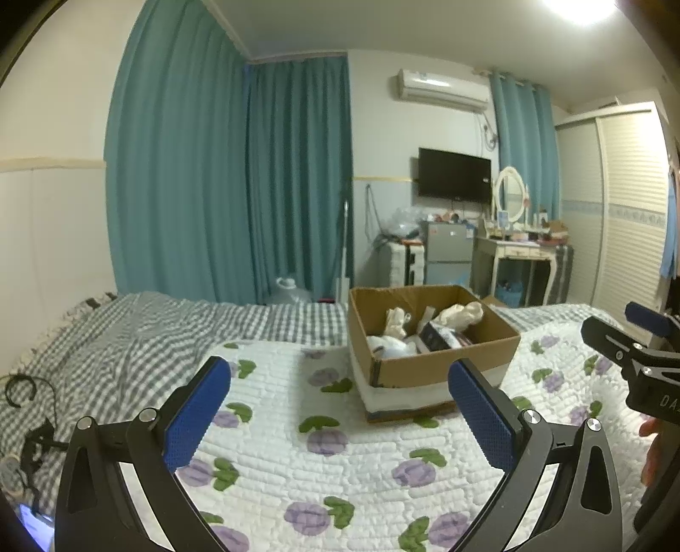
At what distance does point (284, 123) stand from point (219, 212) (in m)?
1.080

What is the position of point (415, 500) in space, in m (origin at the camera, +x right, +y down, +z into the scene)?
(0.079, 0.221, 0.193)

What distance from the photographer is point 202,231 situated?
1416 mm

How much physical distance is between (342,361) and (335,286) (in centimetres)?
193.4

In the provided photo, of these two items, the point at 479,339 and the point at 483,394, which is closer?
the point at 483,394

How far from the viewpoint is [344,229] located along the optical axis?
7.352ft

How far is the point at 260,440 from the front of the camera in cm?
27.1

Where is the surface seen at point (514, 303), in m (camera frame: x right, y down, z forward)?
(1.501, 0.155, 1.870)

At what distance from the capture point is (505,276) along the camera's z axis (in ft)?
6.908

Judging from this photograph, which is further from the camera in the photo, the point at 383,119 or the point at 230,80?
the point at 383,119

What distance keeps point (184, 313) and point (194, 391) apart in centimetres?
62.4

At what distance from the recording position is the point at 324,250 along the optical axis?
7.628ft

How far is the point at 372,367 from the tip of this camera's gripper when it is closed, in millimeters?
149

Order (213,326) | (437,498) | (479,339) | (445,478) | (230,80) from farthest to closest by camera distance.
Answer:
1. (230,80)
2. (213,326)
3. (479,339)
4. (445,478)
5. (437,498)

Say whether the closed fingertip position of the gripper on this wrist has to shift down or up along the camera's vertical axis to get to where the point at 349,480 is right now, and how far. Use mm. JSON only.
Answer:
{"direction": "down", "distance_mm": 179}

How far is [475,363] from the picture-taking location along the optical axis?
0.280 m

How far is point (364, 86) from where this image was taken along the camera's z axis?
1.856 m

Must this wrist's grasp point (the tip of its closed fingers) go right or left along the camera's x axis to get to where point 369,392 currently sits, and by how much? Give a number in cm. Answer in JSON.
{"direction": "right", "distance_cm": 3.6}

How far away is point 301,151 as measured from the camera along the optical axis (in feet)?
6.800

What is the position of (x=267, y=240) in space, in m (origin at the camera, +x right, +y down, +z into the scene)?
(-0.630, -0.406, 2.260)

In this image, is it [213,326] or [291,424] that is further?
[213,326]

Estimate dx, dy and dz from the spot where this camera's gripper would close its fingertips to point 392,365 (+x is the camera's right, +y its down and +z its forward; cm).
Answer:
(5.6, 4.7, 12.7)

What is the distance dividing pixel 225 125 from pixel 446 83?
6.165 ft

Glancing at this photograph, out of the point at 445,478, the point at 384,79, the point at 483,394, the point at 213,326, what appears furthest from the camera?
the point at 384,79

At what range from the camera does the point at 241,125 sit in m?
1.823

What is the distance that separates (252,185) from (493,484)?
7.739ft

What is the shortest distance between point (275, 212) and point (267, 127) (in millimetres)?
815
